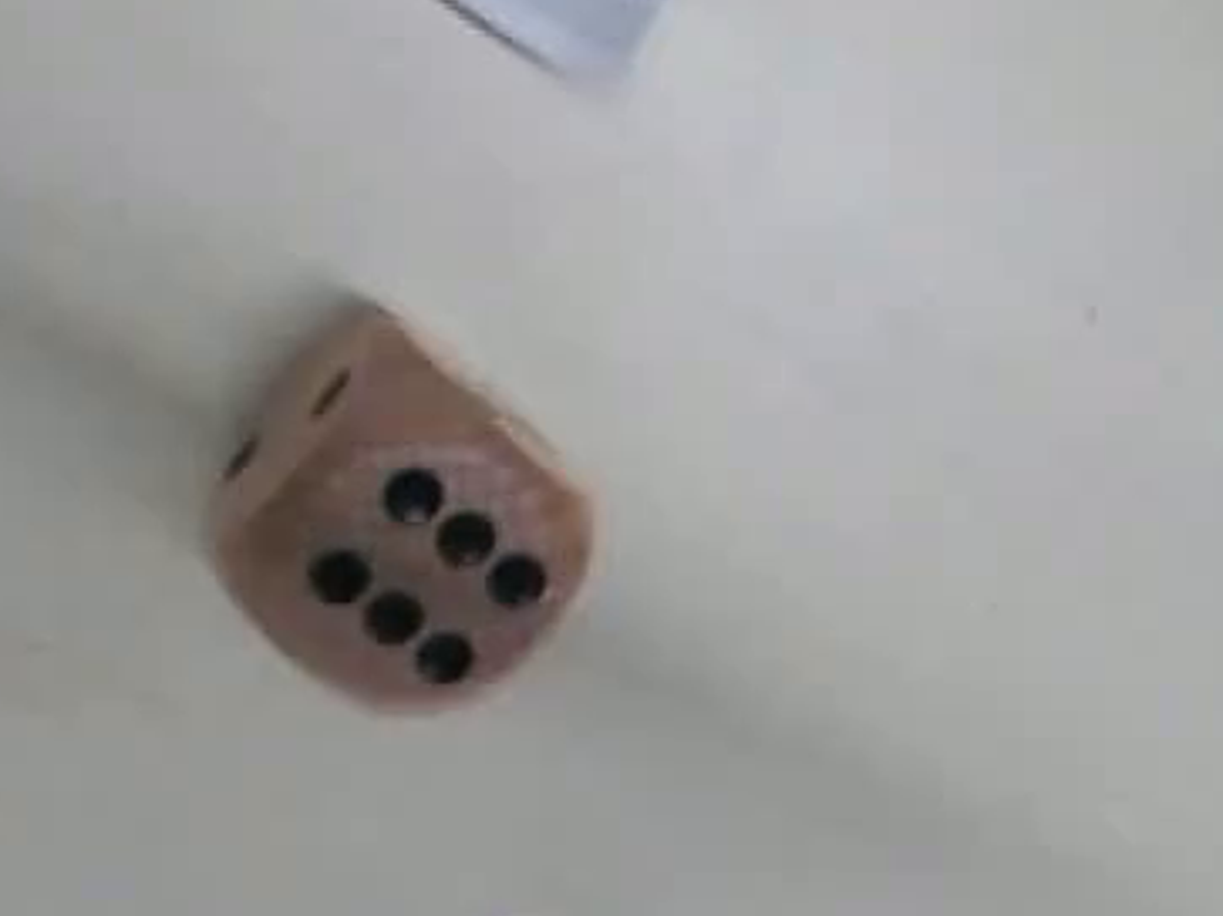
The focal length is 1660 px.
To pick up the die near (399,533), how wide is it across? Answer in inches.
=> around 1.4 in
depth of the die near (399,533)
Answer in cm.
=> around 14.7 cm
